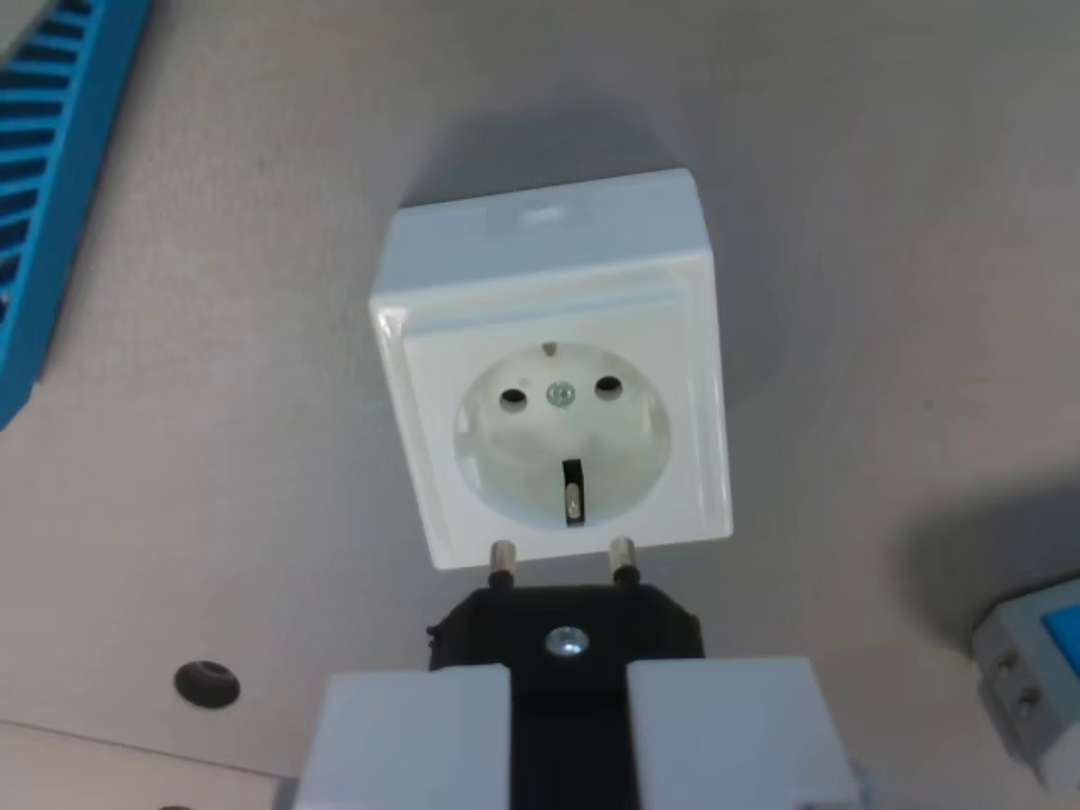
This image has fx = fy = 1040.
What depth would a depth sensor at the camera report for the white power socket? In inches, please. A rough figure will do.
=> 8 in or so.
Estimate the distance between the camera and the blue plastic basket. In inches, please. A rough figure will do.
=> The blue plastic basket sits about 7 in away.
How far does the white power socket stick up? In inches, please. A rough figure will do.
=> I'd say 2 in.
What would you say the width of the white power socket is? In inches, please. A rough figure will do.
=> Best guess: 2 in.
